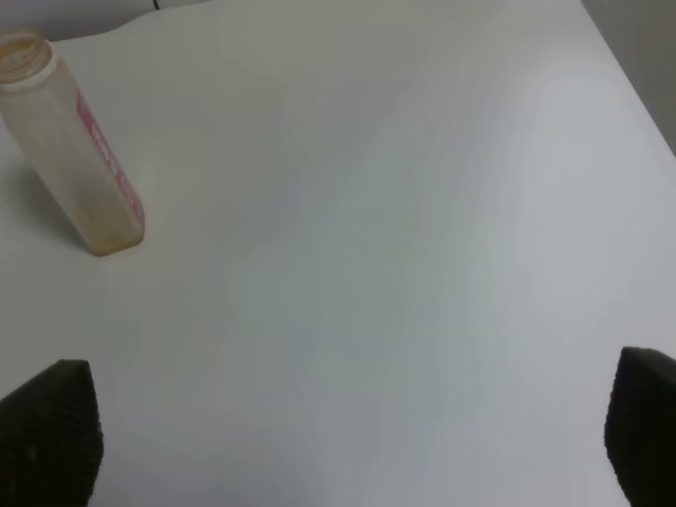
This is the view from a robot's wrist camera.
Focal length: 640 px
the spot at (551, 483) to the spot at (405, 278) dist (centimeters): 14.5
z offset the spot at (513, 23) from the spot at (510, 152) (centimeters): 9.7
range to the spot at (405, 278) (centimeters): 41.0
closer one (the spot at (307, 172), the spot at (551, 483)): spot at (551, 483)
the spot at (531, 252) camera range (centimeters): 41.6
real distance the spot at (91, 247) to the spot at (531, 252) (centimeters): 28.8
